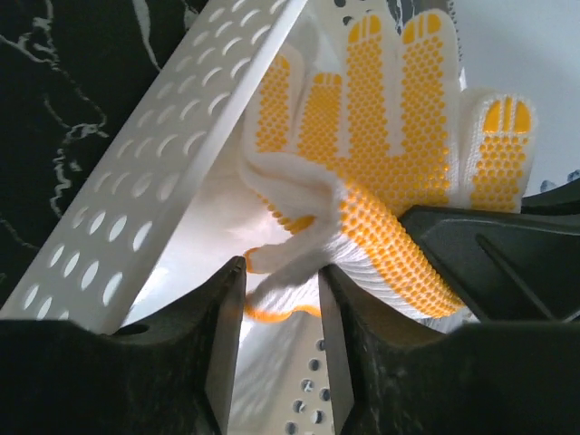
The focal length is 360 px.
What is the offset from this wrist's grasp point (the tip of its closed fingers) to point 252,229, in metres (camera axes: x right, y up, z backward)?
(-0.018, 0.013, -0.067)

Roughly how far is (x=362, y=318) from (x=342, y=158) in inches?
4.04

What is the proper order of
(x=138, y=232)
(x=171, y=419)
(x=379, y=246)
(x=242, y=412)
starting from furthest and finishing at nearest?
(x=242, y=412) → (x=379, y=246) → (x=138, y=232) → (x=171, y=419)

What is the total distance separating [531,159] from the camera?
15.3 cm

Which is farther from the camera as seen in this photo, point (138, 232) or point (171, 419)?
point (138, 232)

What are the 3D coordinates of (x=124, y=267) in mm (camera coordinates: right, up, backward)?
(-45, -13, -100)

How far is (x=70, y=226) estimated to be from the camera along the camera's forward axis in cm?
13.1

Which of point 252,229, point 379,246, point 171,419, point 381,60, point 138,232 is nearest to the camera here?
point 171,419

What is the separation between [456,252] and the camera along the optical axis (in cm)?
15.7

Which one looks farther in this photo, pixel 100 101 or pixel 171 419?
pixel 100 101

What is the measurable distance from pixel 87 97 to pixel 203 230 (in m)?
0.08

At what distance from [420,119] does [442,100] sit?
0.01 metres

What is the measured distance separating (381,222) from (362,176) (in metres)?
0.04

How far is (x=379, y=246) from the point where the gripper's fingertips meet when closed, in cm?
4.1

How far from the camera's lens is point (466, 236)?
0.15 metres

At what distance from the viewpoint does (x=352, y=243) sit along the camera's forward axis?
129 mm

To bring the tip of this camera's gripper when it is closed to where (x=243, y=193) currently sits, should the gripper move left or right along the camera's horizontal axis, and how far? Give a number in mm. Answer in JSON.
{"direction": "left", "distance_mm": 22}

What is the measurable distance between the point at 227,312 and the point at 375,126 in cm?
11.2

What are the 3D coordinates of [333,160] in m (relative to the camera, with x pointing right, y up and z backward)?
(0.024, 0.029, -0.169)

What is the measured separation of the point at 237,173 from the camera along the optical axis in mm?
194

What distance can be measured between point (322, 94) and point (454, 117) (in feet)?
0.20

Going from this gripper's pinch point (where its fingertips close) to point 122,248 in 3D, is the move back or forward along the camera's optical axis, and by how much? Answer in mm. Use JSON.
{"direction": "back", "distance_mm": 45}

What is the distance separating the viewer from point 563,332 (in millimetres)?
33

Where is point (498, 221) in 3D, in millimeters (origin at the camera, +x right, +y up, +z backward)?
(93, 0, -152)

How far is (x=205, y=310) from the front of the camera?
87 millimetres

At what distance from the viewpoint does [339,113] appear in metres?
0.17

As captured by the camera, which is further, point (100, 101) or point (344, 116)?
point (344, 116)
